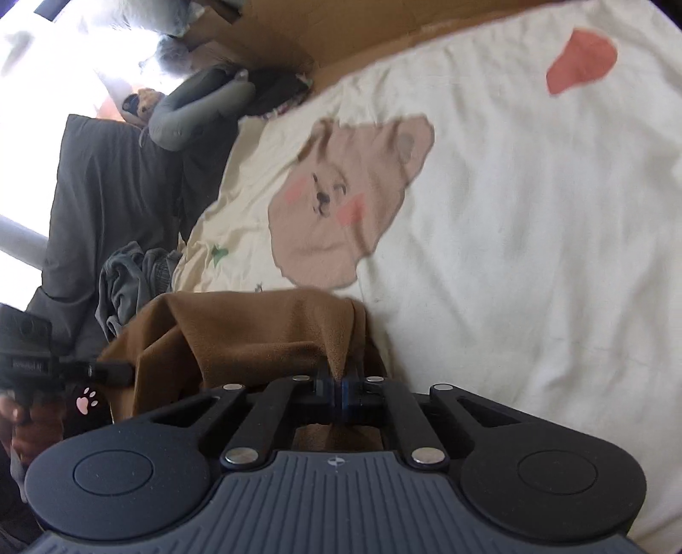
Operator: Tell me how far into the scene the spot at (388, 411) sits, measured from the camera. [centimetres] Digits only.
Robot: 7.8
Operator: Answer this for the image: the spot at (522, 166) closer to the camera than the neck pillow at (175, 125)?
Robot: Yes
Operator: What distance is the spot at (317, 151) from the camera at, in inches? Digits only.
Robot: 13.1
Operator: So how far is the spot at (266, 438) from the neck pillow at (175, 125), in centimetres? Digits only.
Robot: 67.9
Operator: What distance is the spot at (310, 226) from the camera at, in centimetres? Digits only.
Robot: 29.4
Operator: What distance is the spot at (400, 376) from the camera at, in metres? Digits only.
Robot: 0.169
